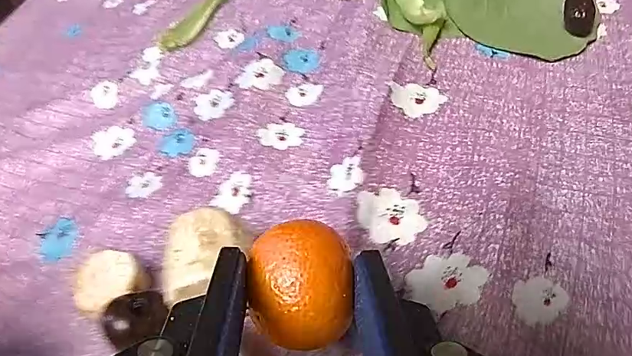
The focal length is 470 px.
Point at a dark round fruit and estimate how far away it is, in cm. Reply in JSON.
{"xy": [129, 313], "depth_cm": 14.6}
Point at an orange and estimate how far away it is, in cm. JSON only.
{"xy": [299, 284], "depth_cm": 11.2}
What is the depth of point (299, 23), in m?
0.282
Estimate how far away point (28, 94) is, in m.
0.325
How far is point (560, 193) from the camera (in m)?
0.160
